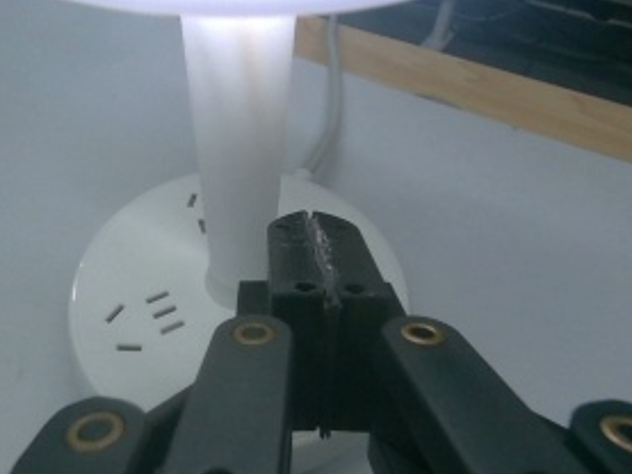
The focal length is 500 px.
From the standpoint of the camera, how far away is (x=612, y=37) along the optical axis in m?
1.720

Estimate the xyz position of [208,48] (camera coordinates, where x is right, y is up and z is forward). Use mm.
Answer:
(-21, 37, 94)

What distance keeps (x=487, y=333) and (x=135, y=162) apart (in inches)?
7.07

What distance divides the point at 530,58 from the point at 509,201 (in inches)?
68.20

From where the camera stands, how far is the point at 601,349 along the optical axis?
8.33 inches

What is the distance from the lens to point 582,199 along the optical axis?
10.60 inches

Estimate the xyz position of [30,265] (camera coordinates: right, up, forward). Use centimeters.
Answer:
(-11.9, -1.2, 19.5)

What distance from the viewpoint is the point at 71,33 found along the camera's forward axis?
312mm

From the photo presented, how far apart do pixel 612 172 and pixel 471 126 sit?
3.04 inches

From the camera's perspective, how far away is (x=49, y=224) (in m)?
0.210

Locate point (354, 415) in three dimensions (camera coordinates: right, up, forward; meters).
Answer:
(0.006, -0.029, 0.080)

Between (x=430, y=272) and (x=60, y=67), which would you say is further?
(x=60, y=67)

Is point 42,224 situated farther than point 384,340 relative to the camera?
Yes

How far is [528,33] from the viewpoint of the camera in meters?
1.736

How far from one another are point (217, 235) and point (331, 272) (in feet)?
0.200

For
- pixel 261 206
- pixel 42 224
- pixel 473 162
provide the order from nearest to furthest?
pixel 261 206, pixel 42 224, pixel 473 162

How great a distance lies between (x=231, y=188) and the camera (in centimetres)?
12.3

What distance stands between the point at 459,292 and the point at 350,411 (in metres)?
0.150

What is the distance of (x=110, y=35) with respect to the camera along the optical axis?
1.036ft

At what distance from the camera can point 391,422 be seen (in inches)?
2.87

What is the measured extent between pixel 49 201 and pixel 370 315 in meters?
0.194

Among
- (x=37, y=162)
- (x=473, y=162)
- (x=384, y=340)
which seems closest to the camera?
(x=384, y=340)

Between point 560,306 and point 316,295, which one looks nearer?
point 316,295
